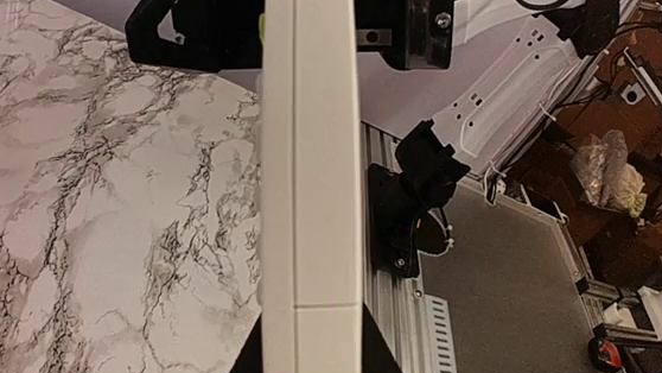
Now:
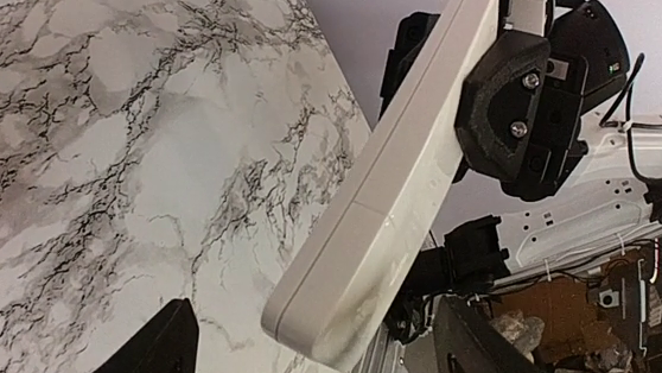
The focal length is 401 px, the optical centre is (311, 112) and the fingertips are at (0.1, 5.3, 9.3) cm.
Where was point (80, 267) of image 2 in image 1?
out of view
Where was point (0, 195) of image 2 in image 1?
[1, 361]
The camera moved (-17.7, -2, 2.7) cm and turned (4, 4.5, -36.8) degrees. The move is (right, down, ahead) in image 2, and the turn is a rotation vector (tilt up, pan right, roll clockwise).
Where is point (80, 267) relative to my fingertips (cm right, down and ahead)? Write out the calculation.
In image 1: out of view, so can't triangulate
Depth by eye ≈ 16.6 cm
Right of the camera ≈ -11.5 cm
Down from the camera ≈ 7.7 cm
Offset = (right, down, depth) - fingertips = (-11.5, 7.7, 16.6) - (0.1, 5.3, 9.3) = (-11.6, 2.4, 7.3) cm
Between the fingers? no
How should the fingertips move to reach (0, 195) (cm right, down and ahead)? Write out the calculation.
In image 1: (1, 361)
Lens distortion: too large to triangulate
Depth by eye ≈ 14.3 cm
Right of the camera ≈ -14.2 cm
Down from the camera ≈ 3.8 cm
Offset = (right, down, depth) - fingertips = (-14.2, 3.8, 14.3) - (0.1, 5.3, 9.3) = (-14.3, -1.5, 5.0) cm
Between the fingers? no
